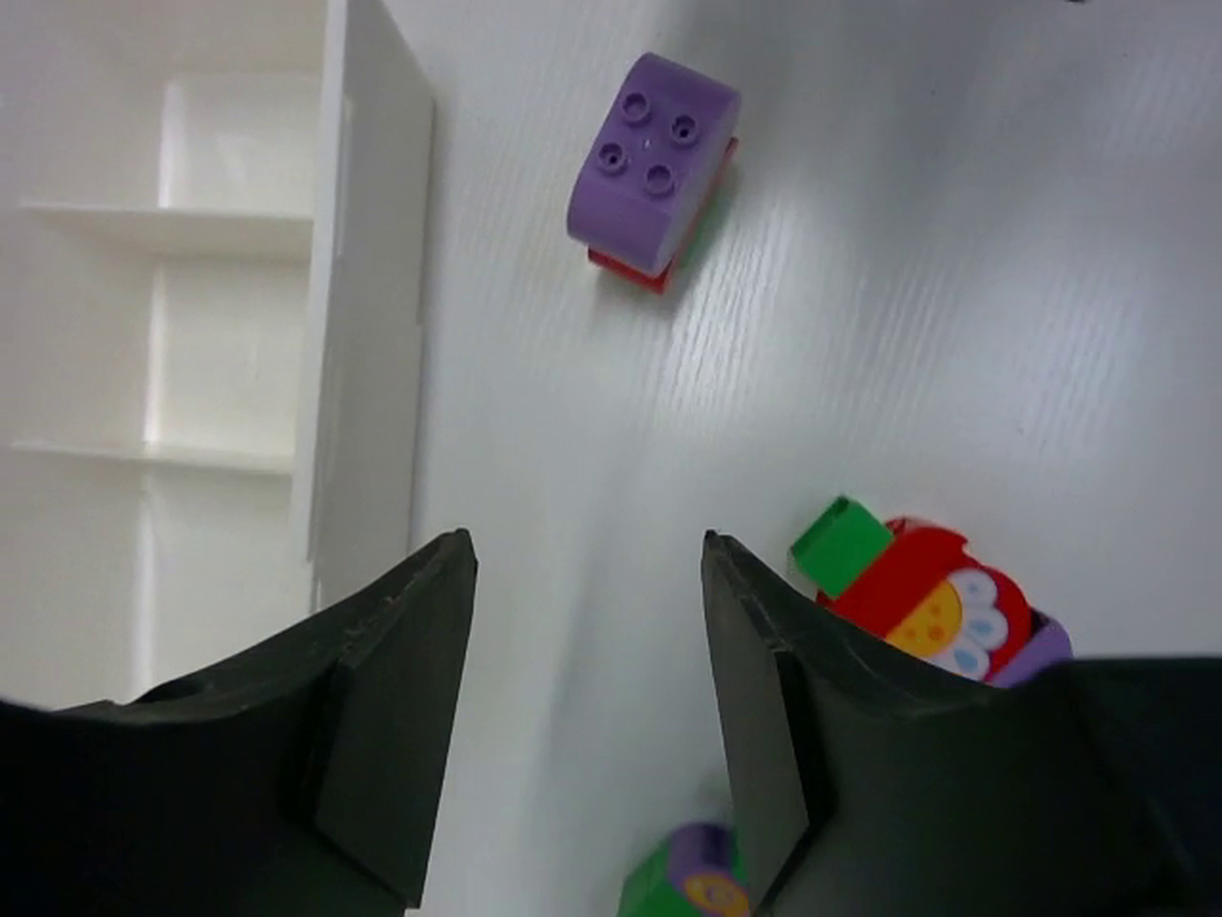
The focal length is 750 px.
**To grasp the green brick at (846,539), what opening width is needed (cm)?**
Around 3.1 centimetres.

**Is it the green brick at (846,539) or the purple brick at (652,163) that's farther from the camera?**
The green brick.

